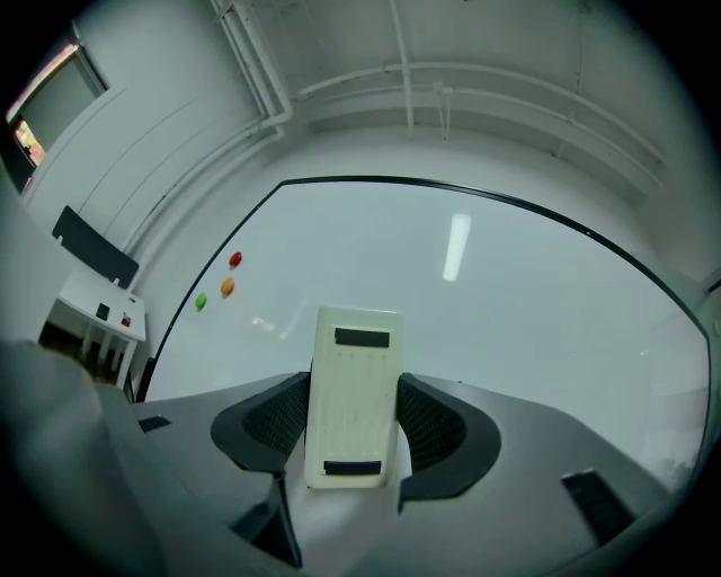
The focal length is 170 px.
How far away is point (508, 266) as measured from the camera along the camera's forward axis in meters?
0.141

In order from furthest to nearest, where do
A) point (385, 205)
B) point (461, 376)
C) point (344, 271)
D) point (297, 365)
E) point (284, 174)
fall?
point (284, 174), point (385, 205), point (344, 271), point (297, 365), point (461, 376)

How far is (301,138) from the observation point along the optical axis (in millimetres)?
1623

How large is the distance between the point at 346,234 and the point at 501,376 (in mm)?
225

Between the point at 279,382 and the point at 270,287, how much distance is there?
0.549 ft

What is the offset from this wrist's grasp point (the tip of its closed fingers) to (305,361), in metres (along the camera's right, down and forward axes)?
(-0.044, 0.016, 0.047)

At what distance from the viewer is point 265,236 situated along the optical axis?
283 millimetres

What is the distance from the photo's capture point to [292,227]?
268 mm

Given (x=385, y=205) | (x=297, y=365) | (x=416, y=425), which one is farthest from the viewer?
(x=385, y=205)

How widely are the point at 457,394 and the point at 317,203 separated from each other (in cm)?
32.2

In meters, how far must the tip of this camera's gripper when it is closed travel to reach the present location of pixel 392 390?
0.033

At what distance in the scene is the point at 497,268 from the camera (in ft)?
0.471

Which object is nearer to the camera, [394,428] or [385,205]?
[394,428]

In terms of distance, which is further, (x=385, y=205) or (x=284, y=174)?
(x=284, y=174)

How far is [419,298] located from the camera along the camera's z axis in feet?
0.503

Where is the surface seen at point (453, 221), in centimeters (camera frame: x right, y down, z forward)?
(11.5, -8.3, 18.5)

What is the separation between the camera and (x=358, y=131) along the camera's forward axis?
4.741 feet

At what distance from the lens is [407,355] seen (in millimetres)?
133

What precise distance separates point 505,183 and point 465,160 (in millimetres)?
300

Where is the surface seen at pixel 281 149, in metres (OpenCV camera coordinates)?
(-0.876, -1.577, 1.501)

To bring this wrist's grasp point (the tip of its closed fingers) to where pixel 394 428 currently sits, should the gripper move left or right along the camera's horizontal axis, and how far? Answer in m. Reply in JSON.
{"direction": "right", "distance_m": 0.027}

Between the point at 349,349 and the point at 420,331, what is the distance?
0.078 meters

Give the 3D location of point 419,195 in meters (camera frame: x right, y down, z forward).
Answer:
(0.088, -0.137, 0.223)

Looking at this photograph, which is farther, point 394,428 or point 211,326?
point 211,326

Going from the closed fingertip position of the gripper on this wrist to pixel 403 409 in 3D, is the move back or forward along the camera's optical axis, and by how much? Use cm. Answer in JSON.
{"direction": "back", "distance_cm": 2.7}

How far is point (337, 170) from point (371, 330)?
4.115 ft

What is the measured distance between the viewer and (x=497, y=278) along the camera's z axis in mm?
139
